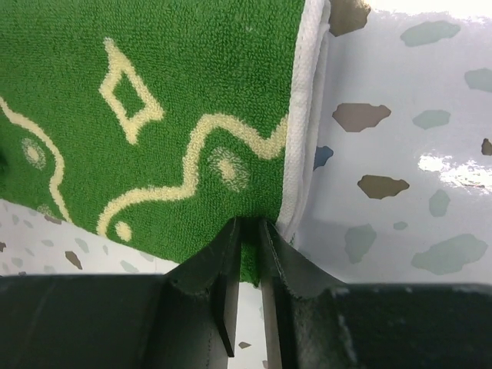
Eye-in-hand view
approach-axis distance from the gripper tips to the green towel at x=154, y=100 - 1.5 in.
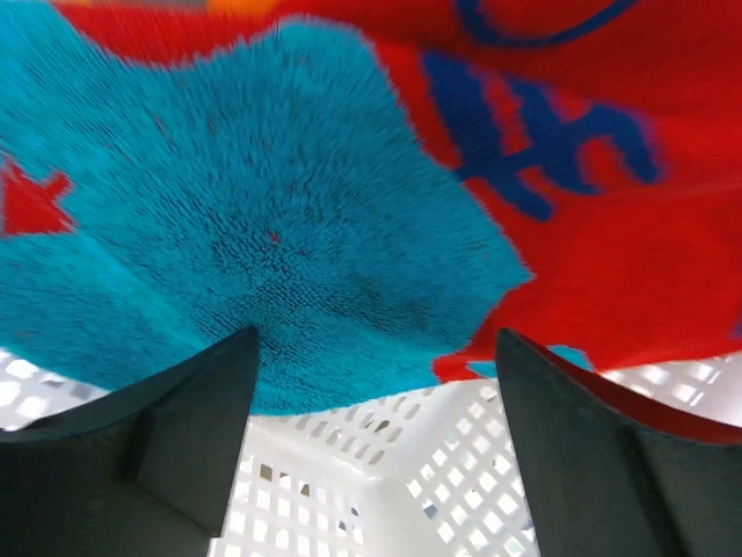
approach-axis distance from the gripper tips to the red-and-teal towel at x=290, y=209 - 0.8 in.
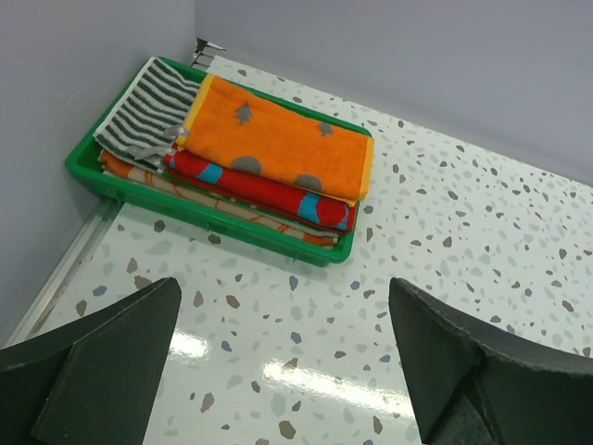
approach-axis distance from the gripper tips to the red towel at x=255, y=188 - 10.3 in.
